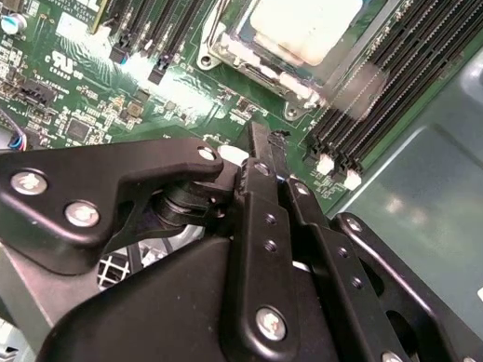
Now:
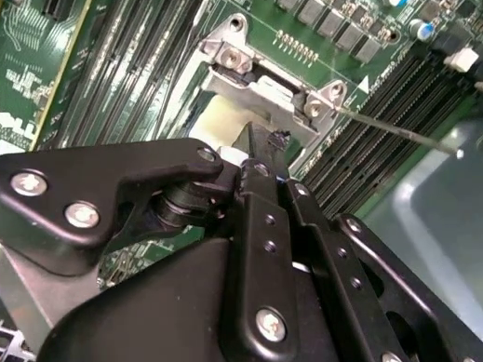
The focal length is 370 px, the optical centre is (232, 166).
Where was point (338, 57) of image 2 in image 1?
out of view
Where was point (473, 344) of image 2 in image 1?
on the gripper
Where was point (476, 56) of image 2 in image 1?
out of view
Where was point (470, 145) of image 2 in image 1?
out of view
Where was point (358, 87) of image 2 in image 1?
out of view
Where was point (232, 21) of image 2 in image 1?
out of view
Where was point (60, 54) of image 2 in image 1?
out of view
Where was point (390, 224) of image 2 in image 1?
[459, 103]
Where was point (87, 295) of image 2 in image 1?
on the gripper
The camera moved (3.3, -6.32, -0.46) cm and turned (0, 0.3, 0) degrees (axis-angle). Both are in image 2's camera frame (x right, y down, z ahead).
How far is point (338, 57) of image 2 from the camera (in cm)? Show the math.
In image 1: out of view, so can't triangulate
Estimated depth ≈ 16.6 cm
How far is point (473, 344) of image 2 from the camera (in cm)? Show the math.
In image 1: it moves with the camera, so can't triangulate
Estimated depth ≈ 8.8 cm
